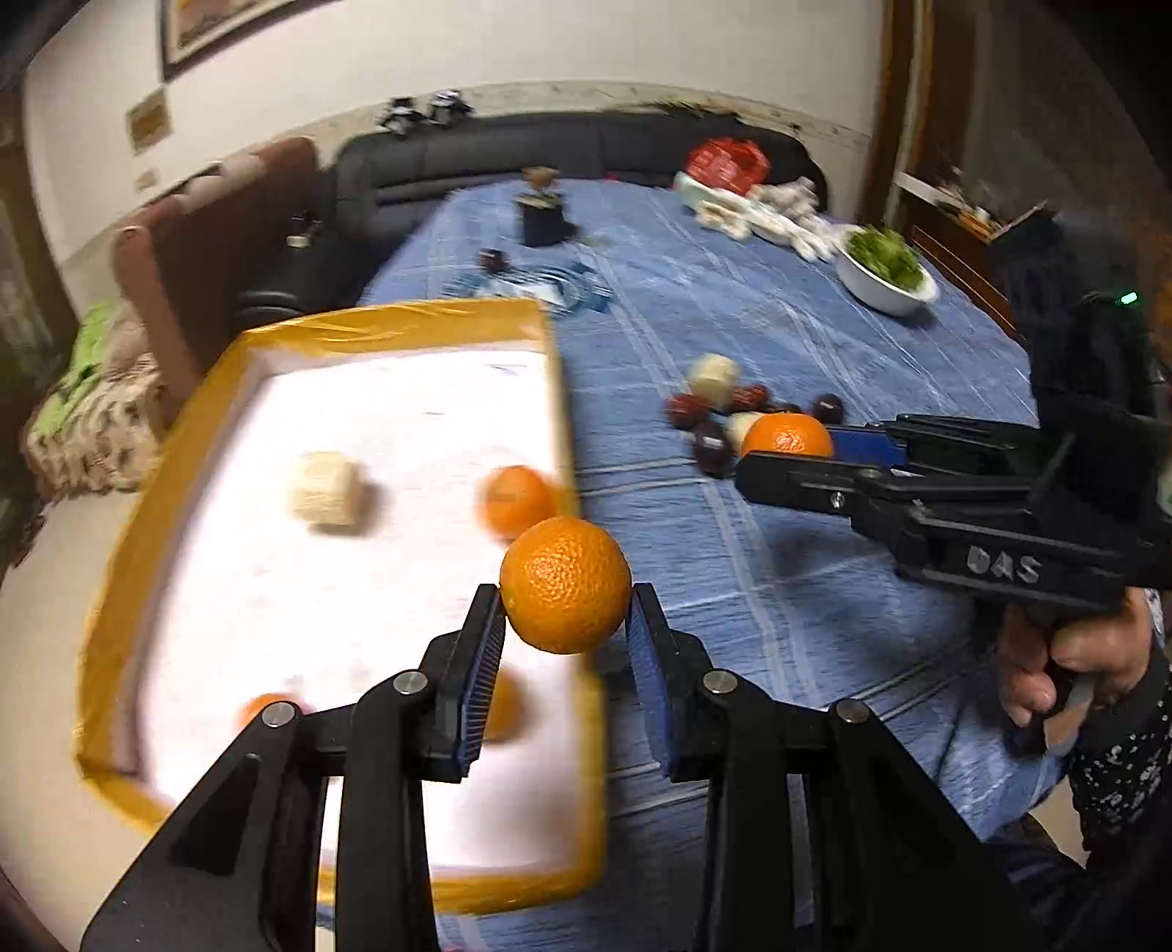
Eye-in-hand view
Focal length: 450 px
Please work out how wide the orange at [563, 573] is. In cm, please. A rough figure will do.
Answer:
3 centimeters.
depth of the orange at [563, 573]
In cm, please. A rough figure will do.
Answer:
11 centimeters.
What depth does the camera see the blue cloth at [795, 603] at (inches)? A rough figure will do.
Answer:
8 inches.
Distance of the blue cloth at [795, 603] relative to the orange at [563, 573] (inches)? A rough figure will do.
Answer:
6 inches.
